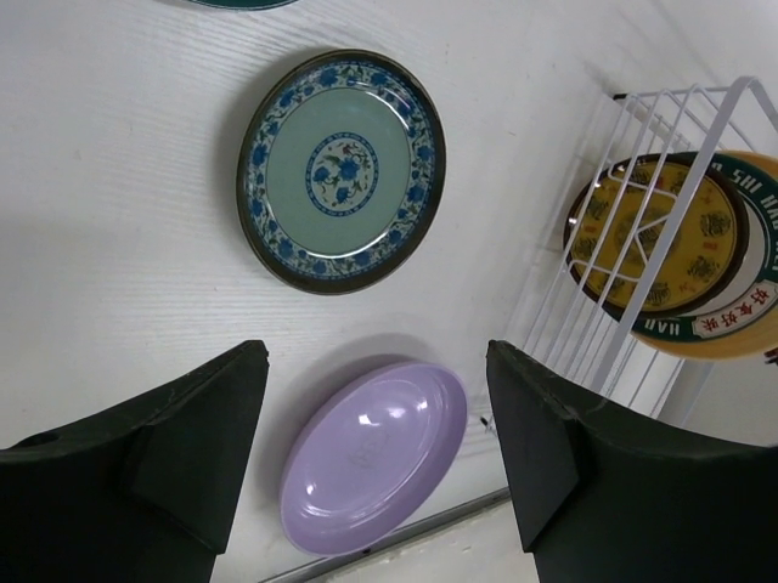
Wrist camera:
[request] distance camera the teal plate seen at (342, 169)
(Unit: metres)
[reply] 0.301 m
[request] how much to nudge the hand left or right for the teal plate seen at (342, 169)
(Unit: metres)
[reply] left: 0.025 m
